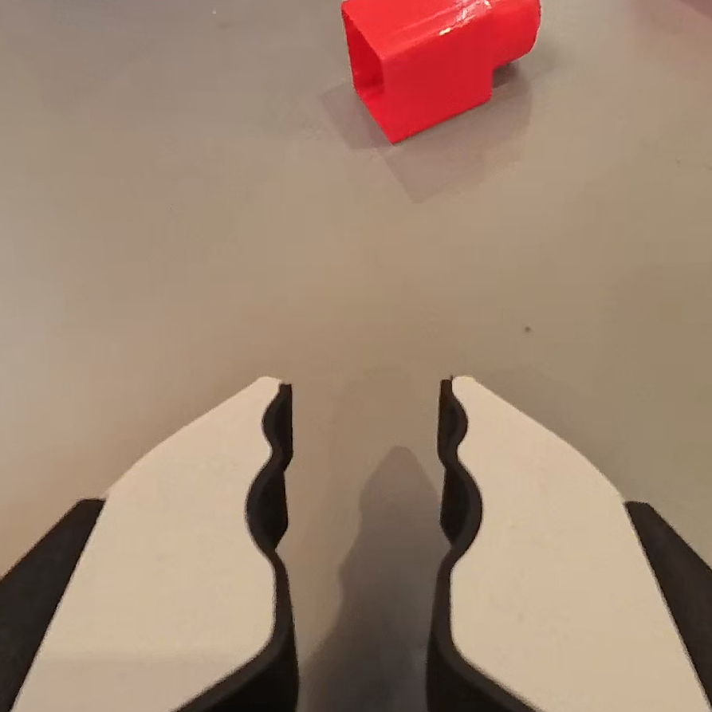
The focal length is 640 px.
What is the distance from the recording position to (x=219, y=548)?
0.082 metres

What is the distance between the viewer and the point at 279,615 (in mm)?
72

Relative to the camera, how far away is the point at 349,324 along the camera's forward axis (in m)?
0.195

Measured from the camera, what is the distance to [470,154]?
22.0cm

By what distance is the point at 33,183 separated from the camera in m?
0.244

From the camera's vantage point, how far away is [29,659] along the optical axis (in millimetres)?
67

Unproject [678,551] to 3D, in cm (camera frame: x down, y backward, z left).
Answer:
(2.6, -8.1, -4.3)

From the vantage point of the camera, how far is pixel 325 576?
0.516 ft

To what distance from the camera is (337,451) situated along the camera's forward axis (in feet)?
0.572

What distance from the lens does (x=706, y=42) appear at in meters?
0.229
